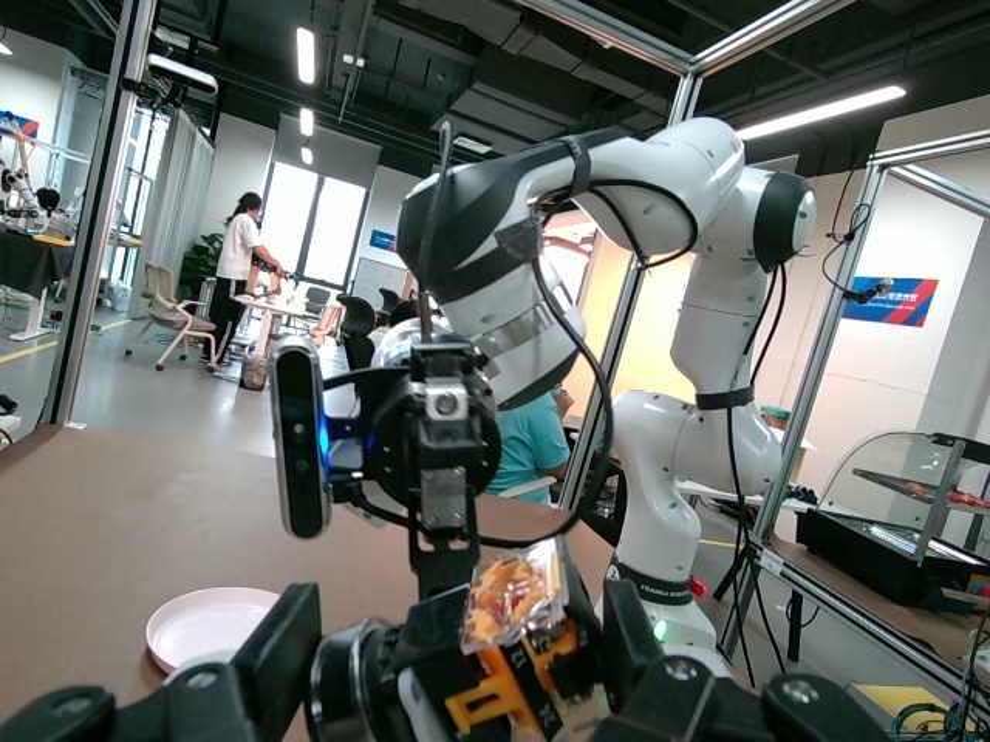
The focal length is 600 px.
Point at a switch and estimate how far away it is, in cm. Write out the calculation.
Pixel: (518, 619)
Edge pixels: (465, 615), (562, 579)
Apparent size = sqrt((562 - 465)^2 + (615 - 579)^2) = 103 px
Real size ≈ 2.4 cm
Distance from the camera = focal length * real size / apparent size = 600 * 2.4 / 103 = 14.0 cm
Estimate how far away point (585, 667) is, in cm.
12.4
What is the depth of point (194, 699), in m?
0.10
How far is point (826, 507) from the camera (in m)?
1.85
